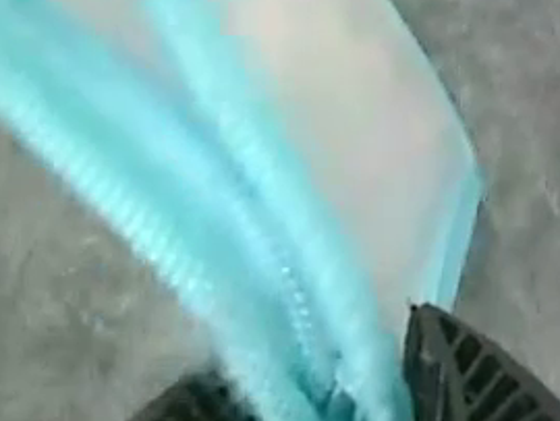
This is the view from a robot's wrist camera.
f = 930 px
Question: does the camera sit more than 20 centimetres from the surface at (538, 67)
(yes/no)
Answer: yes

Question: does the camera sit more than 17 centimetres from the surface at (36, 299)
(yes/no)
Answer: yes

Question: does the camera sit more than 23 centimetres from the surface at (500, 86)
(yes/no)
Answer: yes

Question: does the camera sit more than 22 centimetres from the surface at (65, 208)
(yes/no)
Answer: yes

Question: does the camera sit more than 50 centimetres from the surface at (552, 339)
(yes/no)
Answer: no

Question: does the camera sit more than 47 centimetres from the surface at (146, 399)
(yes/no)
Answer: no

